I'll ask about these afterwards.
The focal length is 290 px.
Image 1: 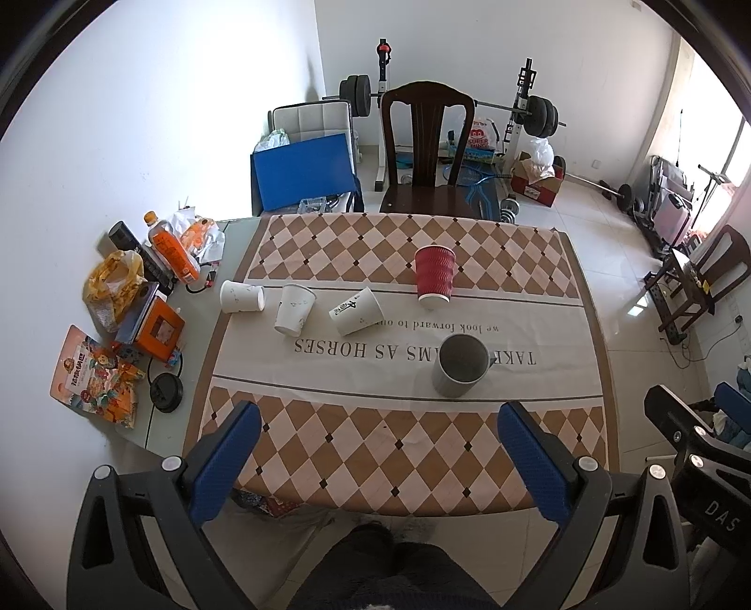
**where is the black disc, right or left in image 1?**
right

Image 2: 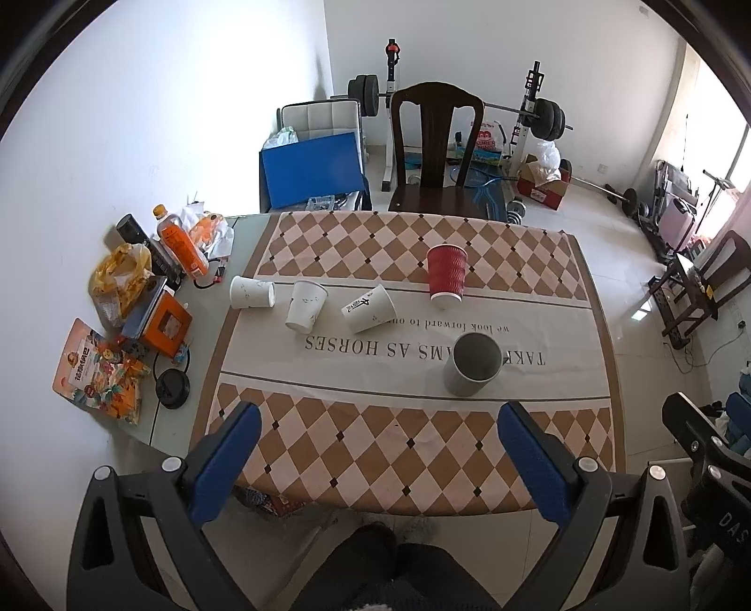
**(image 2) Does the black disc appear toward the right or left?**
left

